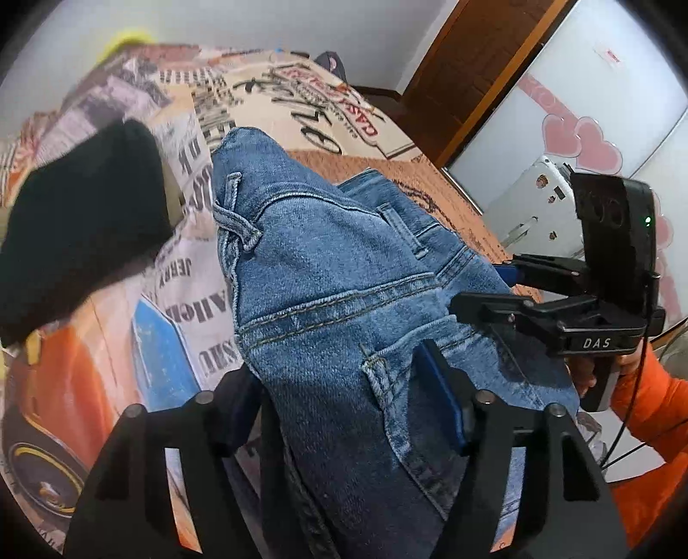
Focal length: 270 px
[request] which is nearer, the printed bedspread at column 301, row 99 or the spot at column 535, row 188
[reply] printed bedspread at column 301, row 99
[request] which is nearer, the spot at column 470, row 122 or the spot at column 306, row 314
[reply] spot at column 306, row 314
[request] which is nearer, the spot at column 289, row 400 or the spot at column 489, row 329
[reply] spot at column 289, row 400
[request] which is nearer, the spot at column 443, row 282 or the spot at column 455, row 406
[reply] spot at column 455, row 406
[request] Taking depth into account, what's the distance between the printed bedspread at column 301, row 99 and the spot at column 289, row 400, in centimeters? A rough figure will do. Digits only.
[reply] 42
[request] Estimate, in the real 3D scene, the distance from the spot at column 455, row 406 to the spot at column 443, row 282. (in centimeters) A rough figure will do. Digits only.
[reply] 11
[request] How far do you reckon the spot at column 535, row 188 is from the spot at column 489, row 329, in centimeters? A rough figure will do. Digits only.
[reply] 93
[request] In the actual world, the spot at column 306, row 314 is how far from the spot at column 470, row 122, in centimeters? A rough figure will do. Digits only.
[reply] 143
